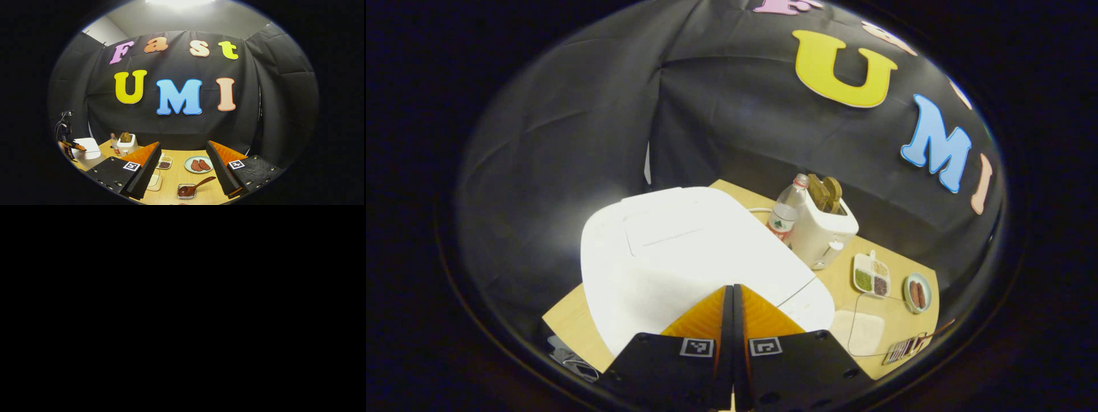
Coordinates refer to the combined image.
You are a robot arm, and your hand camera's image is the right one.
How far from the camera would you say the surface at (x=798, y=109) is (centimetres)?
47.2
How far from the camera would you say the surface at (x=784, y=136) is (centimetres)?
54.5
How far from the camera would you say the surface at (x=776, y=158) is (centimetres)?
60.8
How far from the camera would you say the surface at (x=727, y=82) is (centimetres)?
49.0
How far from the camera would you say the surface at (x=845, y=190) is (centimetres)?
55.9
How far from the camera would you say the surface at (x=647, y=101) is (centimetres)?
55.9
